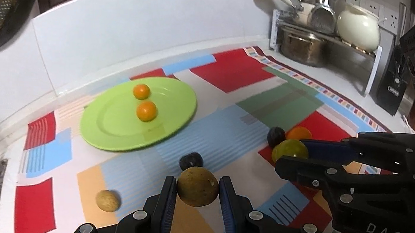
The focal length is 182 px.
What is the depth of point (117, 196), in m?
0.20
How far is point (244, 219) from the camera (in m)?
0.08
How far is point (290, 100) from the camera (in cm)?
33.8
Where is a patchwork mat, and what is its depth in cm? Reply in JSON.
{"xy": [303, 100], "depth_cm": 33.9}
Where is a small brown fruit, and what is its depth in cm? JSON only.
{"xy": [107, 200], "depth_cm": 17.2}
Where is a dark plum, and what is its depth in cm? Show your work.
Location: (191, 159)
Endpoints: (179, 163), (202, 158)
Apparent span = sqrt((202 - 179)^2 + (163 - 158)^2) = 24 px
True span ≈ 2.8 cm
Depth = focal length * true span / apparent span = 182 * 2.8 / 24 = 21.2 cm
